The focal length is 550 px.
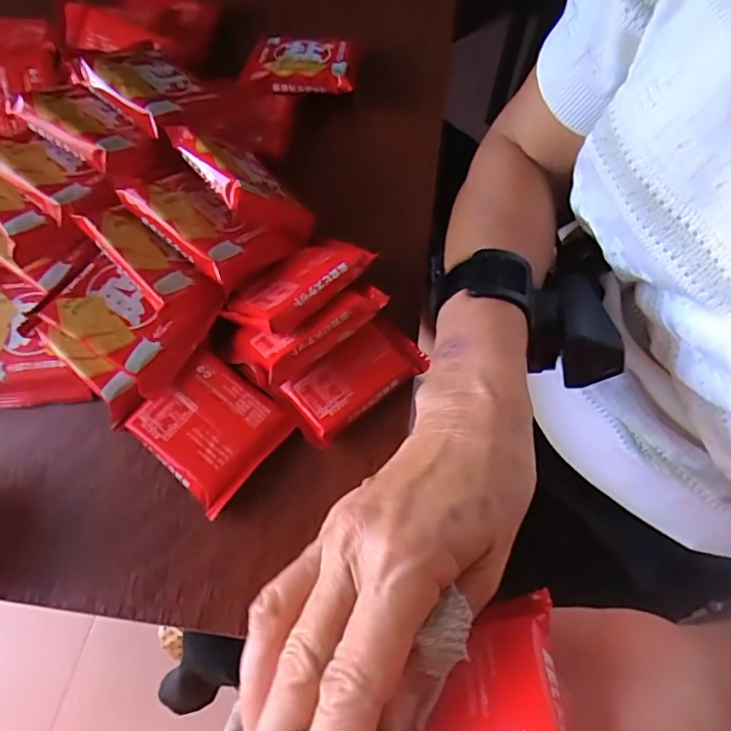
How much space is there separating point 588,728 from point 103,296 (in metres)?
0.33

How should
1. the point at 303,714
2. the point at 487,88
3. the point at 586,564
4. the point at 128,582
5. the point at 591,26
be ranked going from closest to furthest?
the point at 303,714 → the point at 591,26 → the point at 128,582 → the point at 586,564 → the point at 487,88

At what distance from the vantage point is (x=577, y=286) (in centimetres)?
31.9

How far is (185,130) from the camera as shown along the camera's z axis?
348 mm

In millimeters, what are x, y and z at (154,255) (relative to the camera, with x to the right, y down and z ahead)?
(-129, -67, 338)

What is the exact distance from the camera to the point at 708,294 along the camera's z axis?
24.4 cm

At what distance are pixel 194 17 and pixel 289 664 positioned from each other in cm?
49.3

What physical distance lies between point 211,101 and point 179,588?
0.32 m

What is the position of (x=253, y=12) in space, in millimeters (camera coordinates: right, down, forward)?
(-113, -357, 559)

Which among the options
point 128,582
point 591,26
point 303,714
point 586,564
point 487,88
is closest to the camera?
point 303,714

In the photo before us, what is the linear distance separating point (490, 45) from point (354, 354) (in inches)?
37.87

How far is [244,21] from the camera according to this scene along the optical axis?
54.5cm

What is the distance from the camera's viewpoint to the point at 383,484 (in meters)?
0.21

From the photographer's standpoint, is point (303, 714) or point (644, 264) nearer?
point (303, 714)

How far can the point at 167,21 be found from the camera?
1.396 feet

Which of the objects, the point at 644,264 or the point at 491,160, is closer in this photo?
the point at 644,264

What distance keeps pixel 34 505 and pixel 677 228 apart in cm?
38.6

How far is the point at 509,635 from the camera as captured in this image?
20.4 cm

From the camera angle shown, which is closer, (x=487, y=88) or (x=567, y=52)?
(x=567, y=52)

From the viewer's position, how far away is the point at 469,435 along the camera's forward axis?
0.716ft

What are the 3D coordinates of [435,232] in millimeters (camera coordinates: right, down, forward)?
(51, -98, 406)

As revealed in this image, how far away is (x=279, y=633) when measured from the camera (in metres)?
0.19

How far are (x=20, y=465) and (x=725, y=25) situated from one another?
1.391 ft
